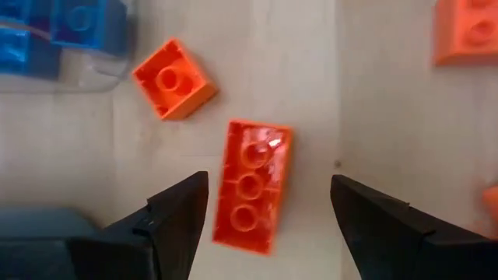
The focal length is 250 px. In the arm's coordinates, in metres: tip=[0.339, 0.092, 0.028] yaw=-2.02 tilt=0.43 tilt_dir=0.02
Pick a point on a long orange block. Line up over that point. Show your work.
Long orange block: pixel (251, 185)
Spot straight below the gripper: (278, 181)
Error right in the image ≈ -0.013 m
Error up in the image ≈ -0.002 m
Image right, in the arm's axes = (cos(yaw), sin(yaw)) = (cos(-2.02), sin(-2.02)) = (-0.434, -0.901)
Image up, in the arm's axes = (-sin(yaw), cos(yaw)) = (0.901, -0.434)
Move = error right · image right + error up · image up = -0.013 · (-0.434, -0.901) + (-0.002) · (0.901, -0.434) = (0.004, 0.013) m
New position = tip + move = (0.339, 0.092) + (0.004, 0.013) = (0.343, 0.105) m
Distance to move = √(0.004² + 0.013²) = 0.014 m
Lined up before the move (within 0.02 m)? 0.014 < 0.02, so yes
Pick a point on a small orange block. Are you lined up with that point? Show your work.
Small orange block: pixel (174, 79)
Spot straight below the gripper: (278, 181)
Error right in the image ≈ -0.056 m
Error up in the image ≈ 0.055 m
Image right, in the arm's axes = (cos(yaw), sin(yaw)) = (cos(-2.02), sin(-2.02)) = (-0.434, -0.901)
Image up, in the arm's axes = (-sin(yaw), cos(yaw)) = (0.901, -0.434)
Move = error right · image right + error up · image up = -0.056 · (-0.434, -0.901) + 0.055 · (0.901, -0.434) = (0.074, 0.027) m
New position = tip + move = (0.339, 0.092) + (0.074, 0.027) = (0.413, 0.119) m
Distance to move = √(0.074² + 0.027²) = 0.079 m
Lined up (within 0.02 m)? 0.079 ≥ 0.02, so no
